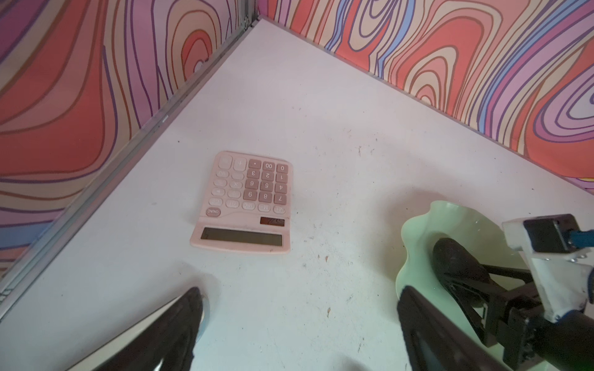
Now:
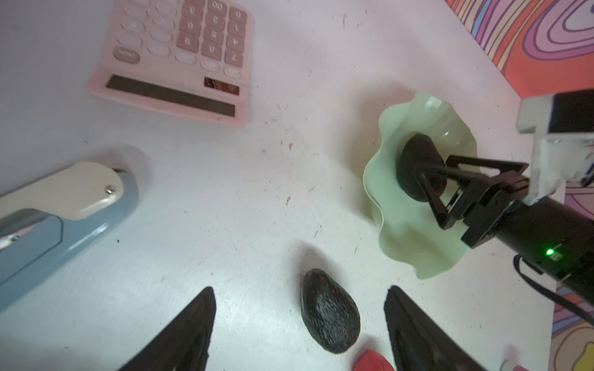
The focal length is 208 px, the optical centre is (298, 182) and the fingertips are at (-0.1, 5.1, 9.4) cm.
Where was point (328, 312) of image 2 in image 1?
out of view
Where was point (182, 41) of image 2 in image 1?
[246, 195]
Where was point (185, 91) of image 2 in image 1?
[248, 231]
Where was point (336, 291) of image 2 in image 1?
out of view
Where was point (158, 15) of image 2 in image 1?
[232, 181]
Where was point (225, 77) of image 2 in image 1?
[275, 214]
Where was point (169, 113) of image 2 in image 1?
[238, 251]
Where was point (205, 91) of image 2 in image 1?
[261, 228]
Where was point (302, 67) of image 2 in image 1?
[330, 192]
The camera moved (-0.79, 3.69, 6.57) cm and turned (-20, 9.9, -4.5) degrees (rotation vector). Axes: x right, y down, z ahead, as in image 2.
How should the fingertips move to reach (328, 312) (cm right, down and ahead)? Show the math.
In image 1: out of view, so can't triangulate
Depth by eye ≈ 22.0 cm
Right of the camera ≈ 3.2 cm
Down from the camera ≈ 12.9 cm
Offset = (right, down, depth) - fingertips = (3.2, 12.9, 22.0) - (-0.1, 5.1, 9.4) = (3.3, 7.8, 12.6) cm
Would the fingertips close on that exact spot? no
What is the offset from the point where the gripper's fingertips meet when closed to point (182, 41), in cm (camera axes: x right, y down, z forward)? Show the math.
In image 1: (246, 195)
Lens distortion: small, but non-square pixels can throw off triangulation
Depth by eye ≈ 19.9 cm
Right of the camera ≈ -11.2 cm
Down from the camera ≈ -12.6 cm
Offset = (right, down, depth) - fingertips = (-11.2, -12.6, 19.9) - (-0.1, 5.1, 9.4) = (-11.1, -17.7, 10.5) cm
Would the fingertips close on that exact spot? no
